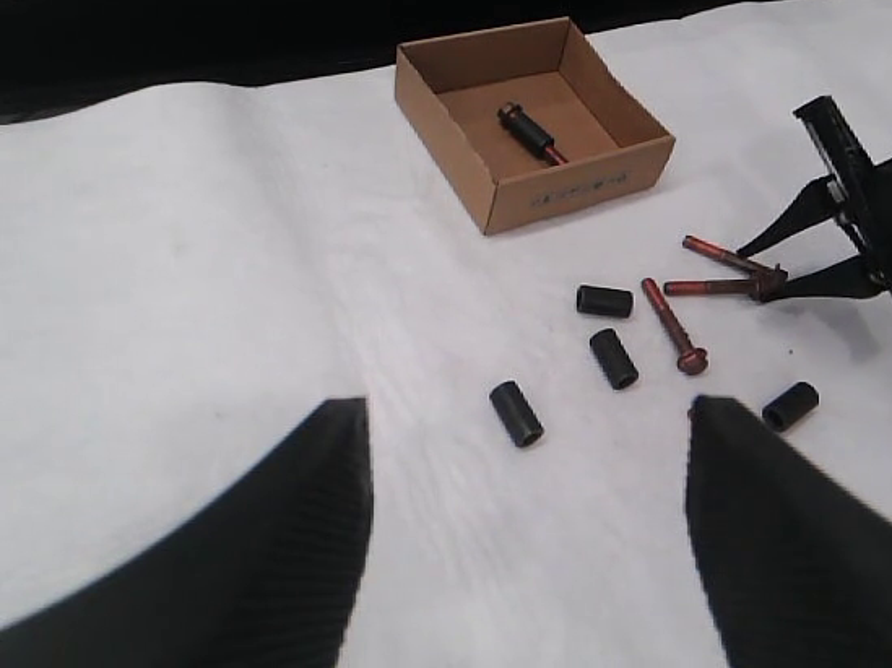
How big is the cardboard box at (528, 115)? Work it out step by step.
Actual span ≈ 15.3 cm
Endpoints: (426, 145), (624, 89)
Span in pixels = √((624 − 426)² + (145 − 89)²) = 206 px
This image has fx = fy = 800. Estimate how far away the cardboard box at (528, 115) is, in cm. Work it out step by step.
Depth = focal length × actual span ÷ span in pixels = 800 × 15.3 ÷ 206 = 59.4 cm
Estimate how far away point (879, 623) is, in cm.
6.4
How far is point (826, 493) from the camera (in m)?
0.088
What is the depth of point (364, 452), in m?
0.115
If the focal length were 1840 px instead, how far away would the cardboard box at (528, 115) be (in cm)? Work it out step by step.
Depth = focal length × actual span ÷ span in pixels = 1840 × 15.3 ÷ 206 = 136.7 cm
